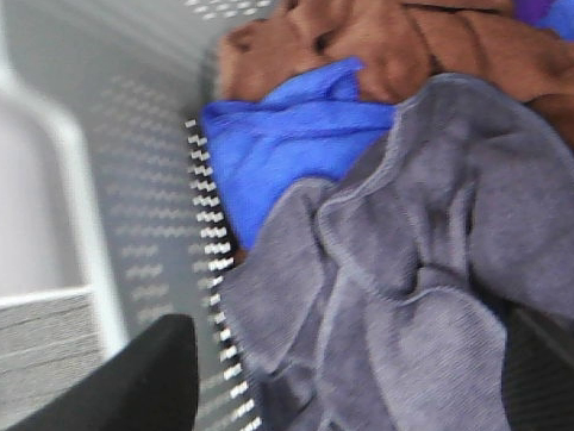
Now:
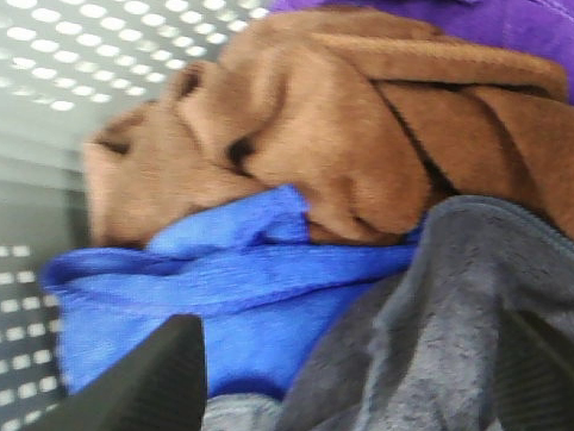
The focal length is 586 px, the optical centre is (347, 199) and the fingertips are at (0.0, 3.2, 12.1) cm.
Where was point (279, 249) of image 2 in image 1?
[340, 103]
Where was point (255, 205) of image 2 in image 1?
[330, 70]
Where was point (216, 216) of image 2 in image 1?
[306, 77]
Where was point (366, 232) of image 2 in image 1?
[391, 95]
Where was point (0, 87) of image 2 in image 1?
out of view
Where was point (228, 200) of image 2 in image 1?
[314, 67]
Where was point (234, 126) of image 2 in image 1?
[320, 26]
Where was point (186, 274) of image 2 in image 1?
[287, 111]
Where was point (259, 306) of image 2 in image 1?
[326, 136]
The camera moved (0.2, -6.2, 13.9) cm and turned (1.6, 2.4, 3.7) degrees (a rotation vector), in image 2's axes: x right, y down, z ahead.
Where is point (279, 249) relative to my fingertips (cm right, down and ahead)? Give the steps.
In image 1: (340, 103)
Lens distortion: small
Corrected for the turn = (340, 103) rotated by (-1.6, -2.4, -3.7) degrees = (310, 121)
Parallax in y = 121 − 249 = -128 px
Pixels from centre = 121 − 199 = -78 px
Depth = (focal length × move down − pixels from centre × move ahead) / parallax = (586 × (-6.2) − (-78) × 13.9) / (-128) = (-3633.2 − (-1084.2)) / (-128) = -2549 / (-128) = 19.9 cm
Right of the camera = (x − centre x) × depth / focal length = (279 − 347) × 19.9 / 586 = -2.3 cm
Down from the camera = (y − centre y) × depth / focal length = (249 − 199) × 19.9 / 586 = 1.7 cm
Offset = (right, down, depth) − fingertips = (-2.3, 1.7, 19.9) − (0.0, 3.2, 12.1) = (-2.3, -1.5, 7.8) cm
Between the fingers? no
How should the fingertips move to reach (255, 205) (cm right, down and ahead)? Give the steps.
In image 1: (330, 70)
Lens distortion: small
Corrected for the turn = (330, 70) rotated by (-1.6, -2.4, -3.7) degrees = (298, 89)
Parallax in y = 89 − 205 = -116 px
Pixels from centre = 89 − 199 = -110 px
Depth = (focal length × move down − pixels from centre × move ahead) / parallax = (586 × (-6.2) − (-110) × 13.9) / (-116) = (-3633.2 − (-1529)) / (-116) = -2104.2 / (-116) = 18.1 cm
Right of the camera = (x − centre x) × depth / focal length = (255 − 347) × 18.1 / 586 = -2.8 cm
Down from the camera = (y − centre y) × depth / focal length = (205 − 199) × 18.1 / 586 = 0.2 cm
Offset = (right, down, depth) − fingertips = (-2.8, 0.2, 18.1) − (0.0, 3.2, 12.1) = (-2.8, -3.0, 6.0) cm
Between the fingers? no
